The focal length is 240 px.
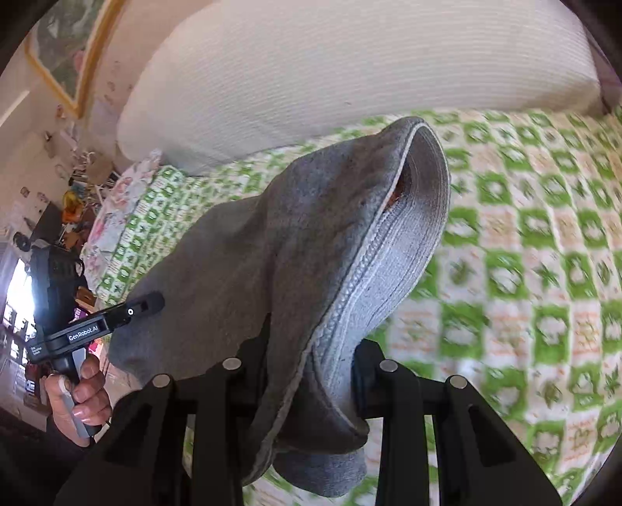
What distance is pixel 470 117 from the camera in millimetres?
226

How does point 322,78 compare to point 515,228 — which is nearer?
point 515,228

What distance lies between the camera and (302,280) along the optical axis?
0.09 metres

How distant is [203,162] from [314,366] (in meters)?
0.70

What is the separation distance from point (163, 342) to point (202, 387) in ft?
0.47

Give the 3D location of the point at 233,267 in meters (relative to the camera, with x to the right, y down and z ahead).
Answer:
(-0.054, 0.006, 0.163)

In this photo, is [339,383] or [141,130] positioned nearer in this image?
[339,383]

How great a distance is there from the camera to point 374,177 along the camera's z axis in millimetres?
88

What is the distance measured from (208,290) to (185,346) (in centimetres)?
4.9

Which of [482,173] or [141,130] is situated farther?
[141,130]

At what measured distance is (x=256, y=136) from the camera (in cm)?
50.5

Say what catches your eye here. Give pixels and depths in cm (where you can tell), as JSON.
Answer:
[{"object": "pants", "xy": [389, 249]}, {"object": "floral pillow", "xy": [117, 218], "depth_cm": 48.4}]

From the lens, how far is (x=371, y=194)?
0.09 meters

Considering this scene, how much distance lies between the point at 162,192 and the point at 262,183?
1.328 ft

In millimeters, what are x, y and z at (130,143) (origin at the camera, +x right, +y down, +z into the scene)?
(-649, -415, 607)

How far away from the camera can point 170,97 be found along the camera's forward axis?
43.2 cm

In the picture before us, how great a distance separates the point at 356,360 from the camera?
8.5 cm

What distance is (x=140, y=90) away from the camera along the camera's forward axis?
1.391 feet
